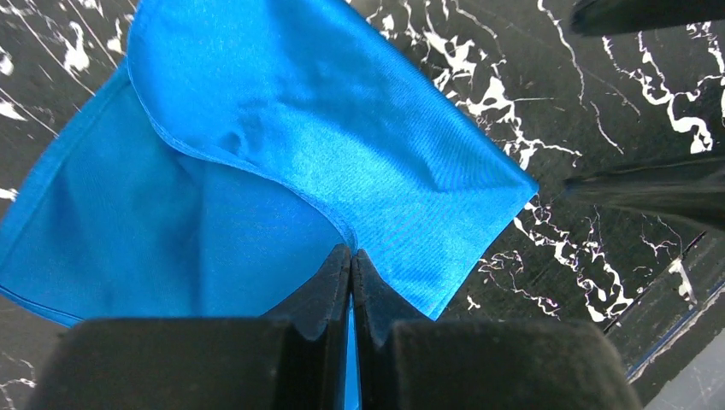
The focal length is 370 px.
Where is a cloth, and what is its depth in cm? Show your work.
Location: (265, 144)
Endpoints: (37, 164), (503, 154)
Span in the image = sqrt((503 - 37)^2 + (164 - 154)^2) = 466 px
Physical span ≈ 25.0 cm
Distance from the camera = focal length * physical span / span in the image = 370 * 25.0 / 466 = 19.8 cm
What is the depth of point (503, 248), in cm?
27.2
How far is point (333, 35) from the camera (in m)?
0.188
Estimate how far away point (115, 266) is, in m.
0.199
